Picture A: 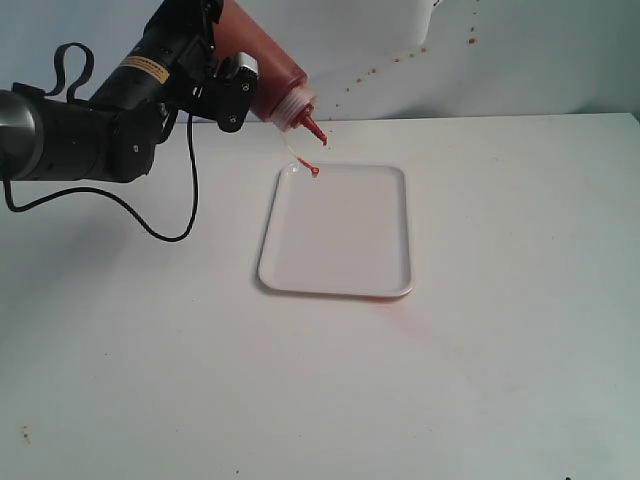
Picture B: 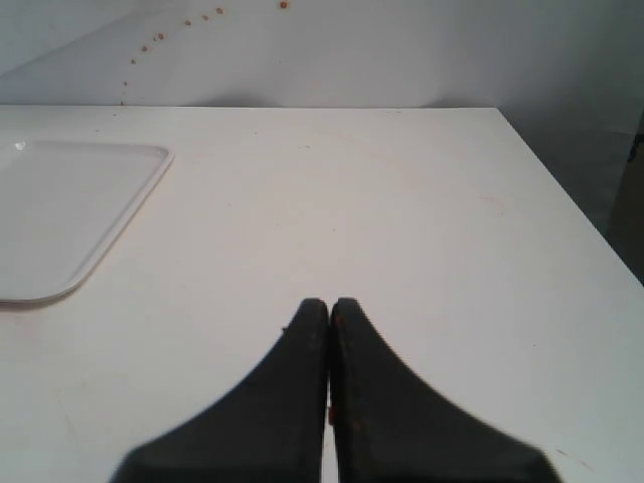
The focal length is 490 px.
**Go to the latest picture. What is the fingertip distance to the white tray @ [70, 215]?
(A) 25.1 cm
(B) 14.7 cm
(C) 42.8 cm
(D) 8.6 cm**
C

